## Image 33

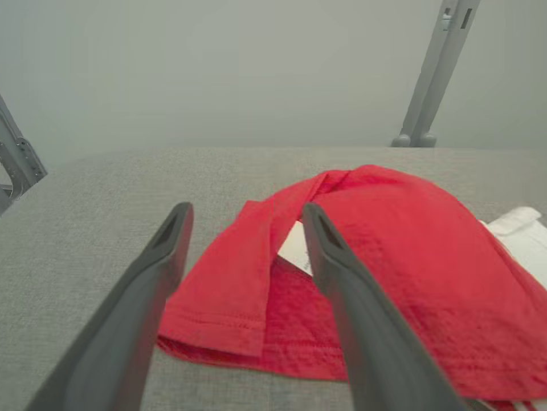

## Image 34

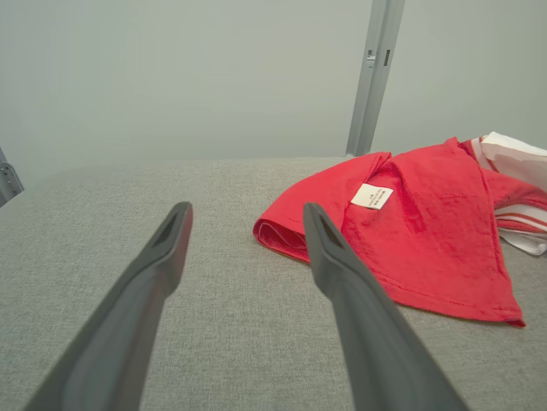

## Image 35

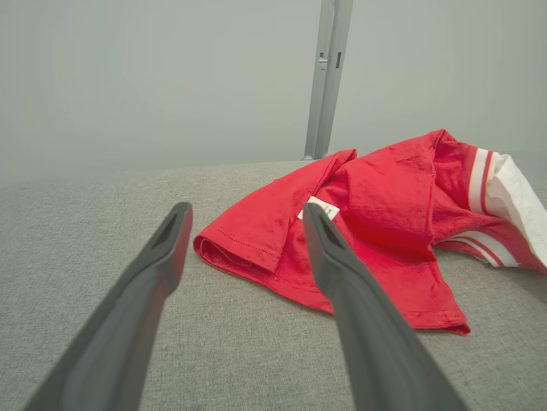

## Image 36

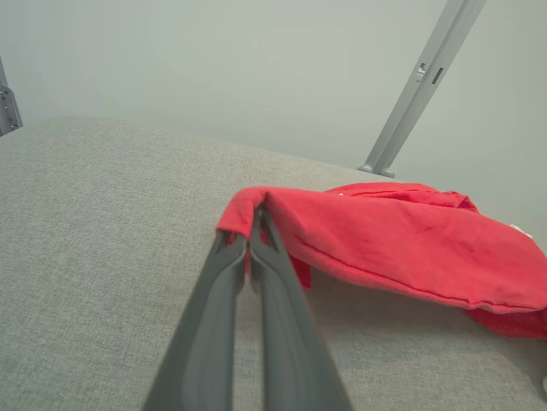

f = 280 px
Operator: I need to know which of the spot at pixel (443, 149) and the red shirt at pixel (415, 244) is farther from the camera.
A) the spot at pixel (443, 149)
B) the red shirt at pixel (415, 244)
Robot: A
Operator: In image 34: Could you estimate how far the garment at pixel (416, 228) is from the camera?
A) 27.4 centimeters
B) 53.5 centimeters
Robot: A
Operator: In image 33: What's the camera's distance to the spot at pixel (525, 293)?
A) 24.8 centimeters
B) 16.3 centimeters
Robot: B
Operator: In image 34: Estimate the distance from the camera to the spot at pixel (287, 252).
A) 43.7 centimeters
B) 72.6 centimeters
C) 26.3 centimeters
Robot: C
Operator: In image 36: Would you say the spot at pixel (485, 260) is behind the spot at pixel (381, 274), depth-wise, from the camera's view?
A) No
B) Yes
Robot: B
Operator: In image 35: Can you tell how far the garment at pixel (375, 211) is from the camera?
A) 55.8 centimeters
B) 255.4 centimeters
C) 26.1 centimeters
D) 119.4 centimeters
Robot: C
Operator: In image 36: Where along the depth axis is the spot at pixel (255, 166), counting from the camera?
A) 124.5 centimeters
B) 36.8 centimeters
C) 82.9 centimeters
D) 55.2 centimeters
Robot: B
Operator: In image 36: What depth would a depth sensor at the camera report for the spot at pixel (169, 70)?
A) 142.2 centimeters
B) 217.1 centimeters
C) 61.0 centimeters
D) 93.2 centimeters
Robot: C
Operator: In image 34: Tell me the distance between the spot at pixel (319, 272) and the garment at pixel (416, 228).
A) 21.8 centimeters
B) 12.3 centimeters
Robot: A
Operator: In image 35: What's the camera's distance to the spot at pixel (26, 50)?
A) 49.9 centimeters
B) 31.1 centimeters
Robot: A
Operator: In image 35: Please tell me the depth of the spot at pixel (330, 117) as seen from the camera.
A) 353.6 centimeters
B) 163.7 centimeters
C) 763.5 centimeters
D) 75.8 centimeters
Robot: D
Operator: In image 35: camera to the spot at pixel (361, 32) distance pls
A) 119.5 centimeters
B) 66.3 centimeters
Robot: B
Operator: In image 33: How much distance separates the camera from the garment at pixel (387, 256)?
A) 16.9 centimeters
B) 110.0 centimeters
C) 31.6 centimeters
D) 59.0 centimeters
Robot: A
